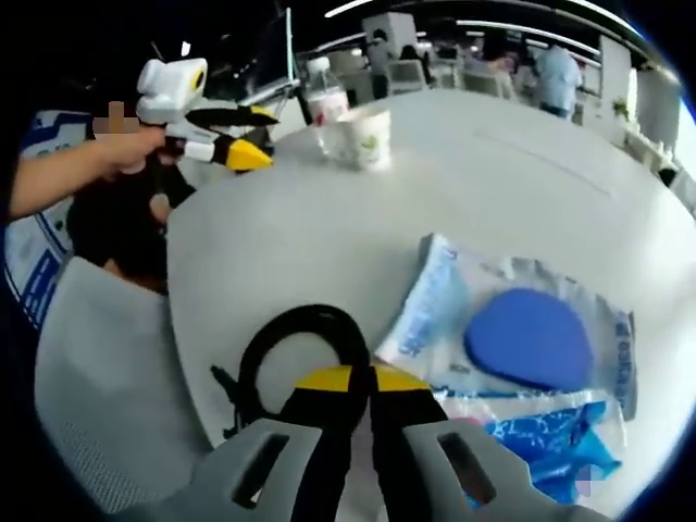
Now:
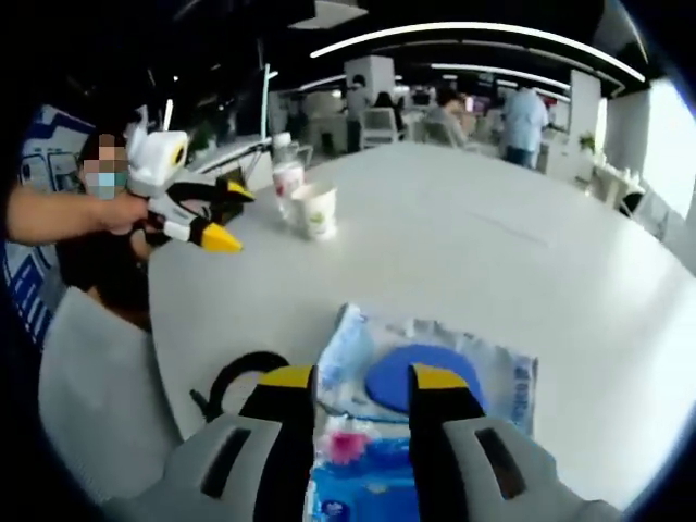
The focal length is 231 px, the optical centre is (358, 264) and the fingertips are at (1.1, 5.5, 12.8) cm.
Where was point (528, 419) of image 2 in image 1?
[631, 383]
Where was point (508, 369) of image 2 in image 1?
[610, 323]
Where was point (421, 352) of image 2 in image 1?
[527, 299]
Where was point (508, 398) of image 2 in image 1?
[613, 359]
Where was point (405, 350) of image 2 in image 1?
[505, 297]
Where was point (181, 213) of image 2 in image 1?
[202, 133]
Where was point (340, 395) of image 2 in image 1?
[434, 361]
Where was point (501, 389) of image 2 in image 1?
[606, 348]
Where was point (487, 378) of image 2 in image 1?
[593, 334]
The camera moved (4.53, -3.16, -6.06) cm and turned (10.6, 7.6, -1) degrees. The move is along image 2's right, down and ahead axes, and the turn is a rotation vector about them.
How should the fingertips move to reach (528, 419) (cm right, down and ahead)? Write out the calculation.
Same point in image 1: (631, 383)
Lens distortion: too large to triangulate
Depth by eye ≈ 12.0 cm
Right of the camera ≈ 14.2 cm
Down from the camera ≈ 13.1 cm
Offset = (right, down, depth) - fingertips = (14.2, 13.1, 12.0) - (1.1, 5.5, 12.8) = (13.1, 7.6, -0.8) cm
Is that point where the fingertips would close? no
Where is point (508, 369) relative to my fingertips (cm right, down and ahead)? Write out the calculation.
Same point in image 1: (610, 323)
Lens distortion: too large to triangulate
Depth by eye ≈ 17.1 cm
Right of the camera ≈ 14.4 cm
Down from the camera ≈ 10.1 cm
Offset = (right, down, depth) - fingertips = (14.4, 10.1, 17.1) - (1.1, 5.5, 12.8) = (13.3, 4.6, 4.3) cm
Is that point where the fingertips would close? no
